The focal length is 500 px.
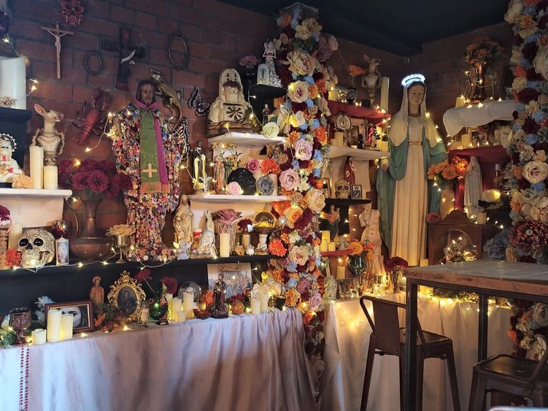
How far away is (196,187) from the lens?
331 cm

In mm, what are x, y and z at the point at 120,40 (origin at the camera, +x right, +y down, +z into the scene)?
(-961, -1029, 3120)

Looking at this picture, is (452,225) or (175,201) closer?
(175,201)

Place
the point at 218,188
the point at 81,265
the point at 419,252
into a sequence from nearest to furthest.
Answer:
the point at 81,265
the point at 218,188
the point at 419,252

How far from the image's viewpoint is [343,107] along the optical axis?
4002 millimetres

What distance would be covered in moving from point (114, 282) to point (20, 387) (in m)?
0.78

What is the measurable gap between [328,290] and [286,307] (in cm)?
42

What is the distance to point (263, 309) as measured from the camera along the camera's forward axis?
341 centimetres

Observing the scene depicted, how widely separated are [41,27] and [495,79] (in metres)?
3.33

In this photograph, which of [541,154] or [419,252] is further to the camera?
[419,252]

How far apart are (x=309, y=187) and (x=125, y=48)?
5.11 feet

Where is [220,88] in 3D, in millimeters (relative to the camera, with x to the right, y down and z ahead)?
(-369, -810, 3459)

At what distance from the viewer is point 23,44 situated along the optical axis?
2820 millimetres

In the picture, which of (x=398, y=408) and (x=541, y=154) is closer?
(x=541, y=154)

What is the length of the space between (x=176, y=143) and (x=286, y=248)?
42.6 inches

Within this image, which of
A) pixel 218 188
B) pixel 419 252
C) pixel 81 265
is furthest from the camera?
pixel 419 252

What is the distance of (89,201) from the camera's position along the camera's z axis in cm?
287

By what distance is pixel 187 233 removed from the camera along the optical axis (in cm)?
323

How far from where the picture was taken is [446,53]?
4495mm

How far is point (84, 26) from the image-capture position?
302cm

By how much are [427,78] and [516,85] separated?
4.89 feet

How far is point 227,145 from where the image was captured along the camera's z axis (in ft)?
11.4

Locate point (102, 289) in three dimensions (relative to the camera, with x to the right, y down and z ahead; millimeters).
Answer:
(-1008, 493, 2941)
